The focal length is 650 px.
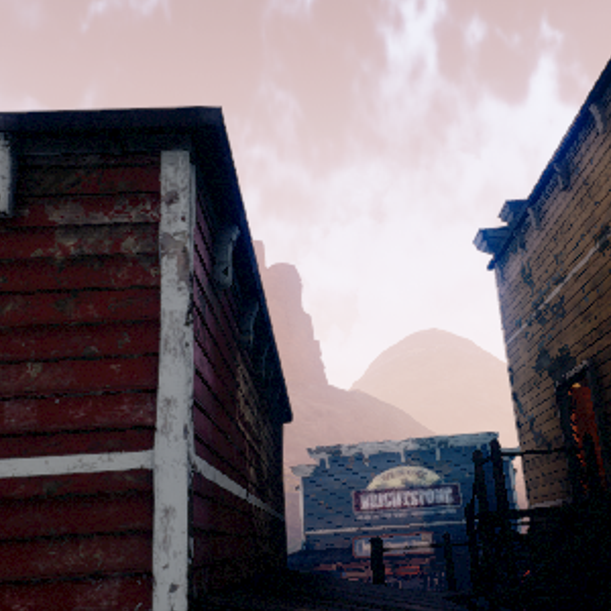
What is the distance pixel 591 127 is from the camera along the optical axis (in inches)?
428

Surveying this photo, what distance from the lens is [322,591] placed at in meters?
5.90

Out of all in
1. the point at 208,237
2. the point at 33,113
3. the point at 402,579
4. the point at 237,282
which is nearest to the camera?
the point at 33,113

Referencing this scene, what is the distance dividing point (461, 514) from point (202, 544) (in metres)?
27.3

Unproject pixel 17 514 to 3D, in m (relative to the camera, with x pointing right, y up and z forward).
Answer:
(-1.55, -1.14, 3.61)

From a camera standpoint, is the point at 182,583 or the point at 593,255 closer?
the point at 182,583

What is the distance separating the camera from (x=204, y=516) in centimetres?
420

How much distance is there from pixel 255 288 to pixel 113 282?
2.78 meters

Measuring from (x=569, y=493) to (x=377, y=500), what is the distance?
729 inches

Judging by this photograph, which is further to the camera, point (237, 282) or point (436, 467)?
point (436, 467)

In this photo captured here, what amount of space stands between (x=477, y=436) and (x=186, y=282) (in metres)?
27.9

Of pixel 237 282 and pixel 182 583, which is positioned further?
pixel 237 282

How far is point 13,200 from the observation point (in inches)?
167

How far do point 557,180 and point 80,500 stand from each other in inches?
446

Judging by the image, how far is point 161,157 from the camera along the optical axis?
4.34 metres

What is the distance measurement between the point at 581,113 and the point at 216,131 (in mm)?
8569

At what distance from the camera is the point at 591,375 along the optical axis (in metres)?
11.0

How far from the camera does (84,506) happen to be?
3619mm

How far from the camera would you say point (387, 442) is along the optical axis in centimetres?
3046

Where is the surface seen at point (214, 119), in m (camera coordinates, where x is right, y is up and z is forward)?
(-0.55, 1.15, 4.19)

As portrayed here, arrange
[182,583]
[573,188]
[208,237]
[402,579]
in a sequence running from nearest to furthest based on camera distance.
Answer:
[182,583] → [208,237] → [573,188] → [402,579]

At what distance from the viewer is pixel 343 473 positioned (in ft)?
101

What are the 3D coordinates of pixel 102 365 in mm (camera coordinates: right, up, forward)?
(-1169, -358, 3888)
